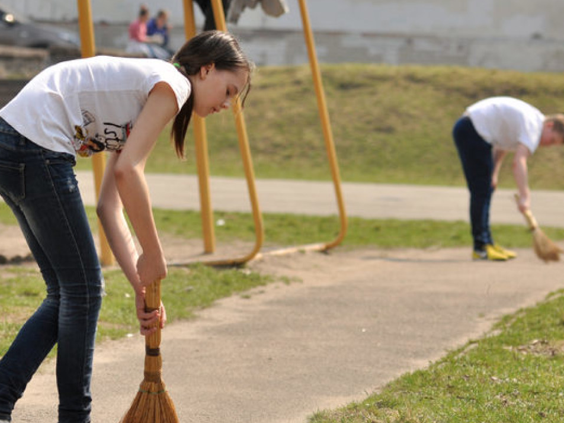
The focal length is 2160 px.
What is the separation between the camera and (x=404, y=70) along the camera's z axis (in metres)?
57.1

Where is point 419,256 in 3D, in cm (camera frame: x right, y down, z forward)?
(135, 44, 2131)

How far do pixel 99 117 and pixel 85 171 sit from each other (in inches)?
1226

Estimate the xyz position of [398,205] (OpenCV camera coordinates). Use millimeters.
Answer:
(1677, -90, 31110)

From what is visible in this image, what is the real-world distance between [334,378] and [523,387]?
4.06 feet

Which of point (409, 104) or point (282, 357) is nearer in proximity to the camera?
point (282, 357)

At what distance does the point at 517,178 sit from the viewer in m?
19.5

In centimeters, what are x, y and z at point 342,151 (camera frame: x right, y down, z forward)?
(129, -128, 4636)

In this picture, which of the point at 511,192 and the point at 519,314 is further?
the point at 511,192

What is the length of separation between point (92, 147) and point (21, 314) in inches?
213

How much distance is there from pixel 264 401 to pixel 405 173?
1335 inches

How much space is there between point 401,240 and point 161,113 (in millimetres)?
16345

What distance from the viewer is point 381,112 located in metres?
51.1

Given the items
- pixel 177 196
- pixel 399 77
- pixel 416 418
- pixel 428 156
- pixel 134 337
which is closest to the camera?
pixel 416 418

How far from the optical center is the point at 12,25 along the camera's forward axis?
57.2m

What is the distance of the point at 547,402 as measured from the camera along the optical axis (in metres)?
9.28

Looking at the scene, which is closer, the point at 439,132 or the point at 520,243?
the point at 520,243

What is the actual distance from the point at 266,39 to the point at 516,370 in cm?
6099

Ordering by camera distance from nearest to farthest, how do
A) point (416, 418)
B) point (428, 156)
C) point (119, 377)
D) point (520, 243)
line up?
point (416, 418) < point (119, 377) < point (520, 243) < point (428, 156)

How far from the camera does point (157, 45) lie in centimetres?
4838

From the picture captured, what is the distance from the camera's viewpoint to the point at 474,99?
52.3 m

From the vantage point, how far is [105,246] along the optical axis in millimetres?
17196

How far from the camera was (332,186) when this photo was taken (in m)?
36.9
